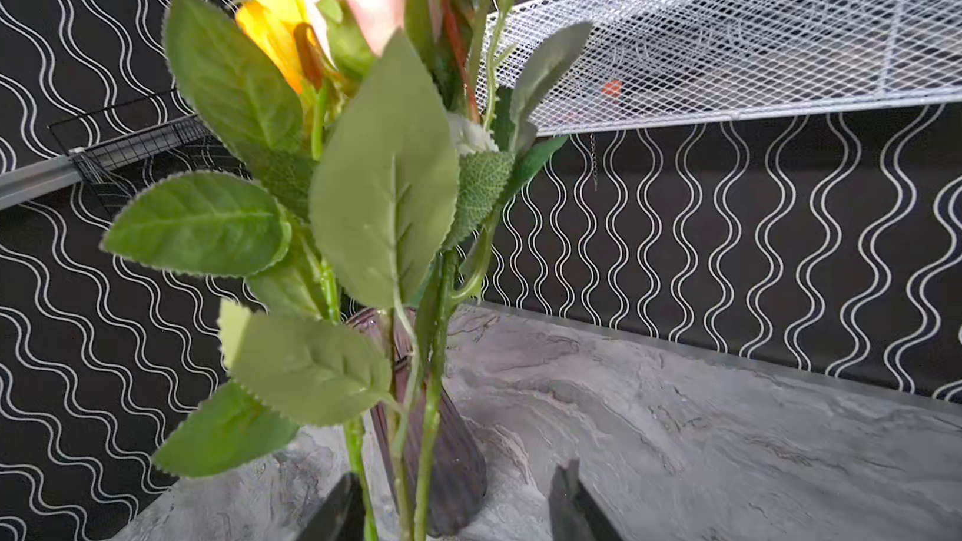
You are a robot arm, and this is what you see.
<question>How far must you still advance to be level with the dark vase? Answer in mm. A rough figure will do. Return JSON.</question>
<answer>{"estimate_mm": 199}</answer>
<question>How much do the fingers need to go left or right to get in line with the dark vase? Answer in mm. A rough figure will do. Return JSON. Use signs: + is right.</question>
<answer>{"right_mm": -3}</answer>
